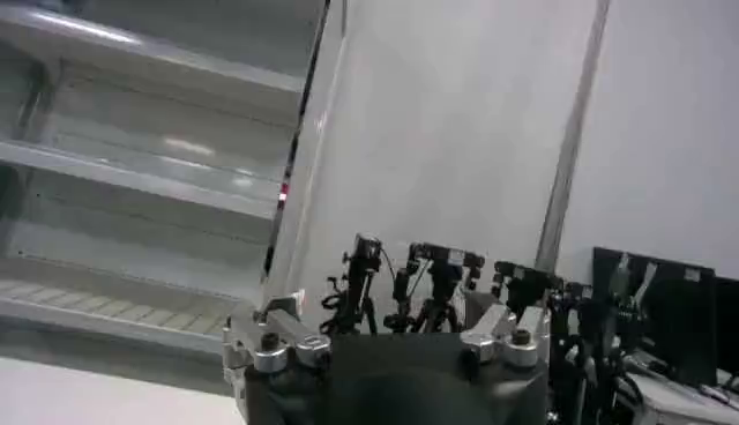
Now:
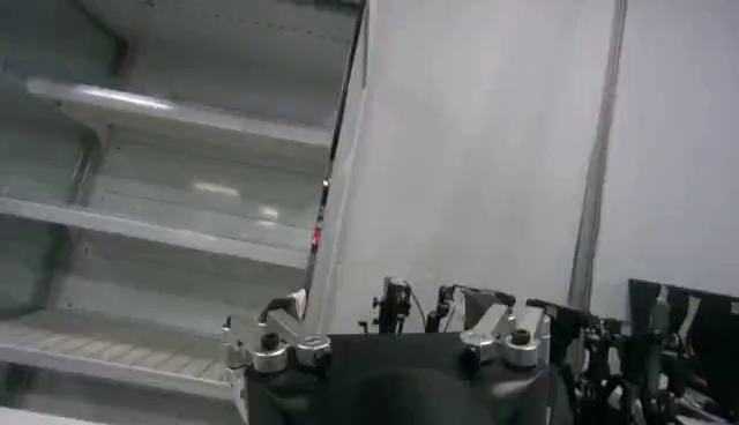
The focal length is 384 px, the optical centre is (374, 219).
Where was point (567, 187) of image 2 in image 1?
[542, 152]
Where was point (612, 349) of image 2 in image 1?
[573, 311]
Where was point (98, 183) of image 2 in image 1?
[50, 122]
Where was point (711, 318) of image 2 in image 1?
[666, 283]
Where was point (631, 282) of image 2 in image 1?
[595, 250]
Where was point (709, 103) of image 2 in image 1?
[687, 74]
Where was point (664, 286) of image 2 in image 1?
[626, 254]
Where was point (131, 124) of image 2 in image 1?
[82, 56]
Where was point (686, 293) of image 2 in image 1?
[645, 260]
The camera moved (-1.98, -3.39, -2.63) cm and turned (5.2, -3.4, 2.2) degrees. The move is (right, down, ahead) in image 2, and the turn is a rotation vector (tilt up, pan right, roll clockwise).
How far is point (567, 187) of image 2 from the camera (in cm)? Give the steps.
Same point in image 1: (542, 152)
Lens distortion: small
Without the rotation = (542, 152) rotated by (-5.2, 3.4, -2.2) degrees = (565, 179)
Disparity in y = 179 - 187 = -8 px, too small to triangulate
Estimated depth: about 167.0 cm
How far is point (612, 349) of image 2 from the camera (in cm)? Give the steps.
Same point in image 1: (573, 311)
Lens distortion: small
Without the rotation = (573, 311) rotated by (-5.2, 3.4, -2.2) degrees = (613, 344)
Disparity in y = 344 - 349 = -5 px, too small to triangulate
Estimated depth: about 111.1 cm
